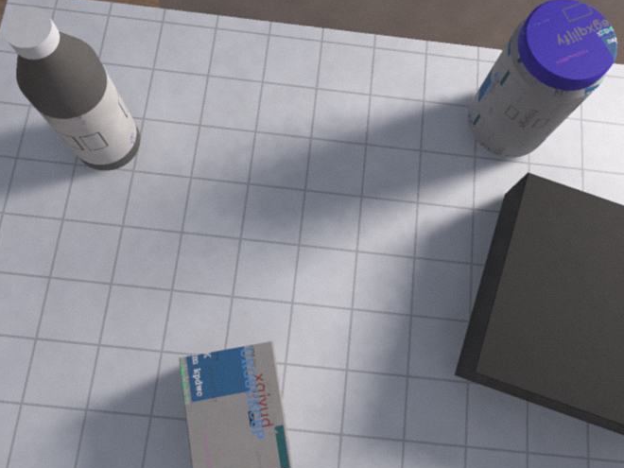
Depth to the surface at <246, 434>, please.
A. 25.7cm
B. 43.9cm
B
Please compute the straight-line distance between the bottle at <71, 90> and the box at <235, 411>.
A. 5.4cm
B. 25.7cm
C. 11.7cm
B
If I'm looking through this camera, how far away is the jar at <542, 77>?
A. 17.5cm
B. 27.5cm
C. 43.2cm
C
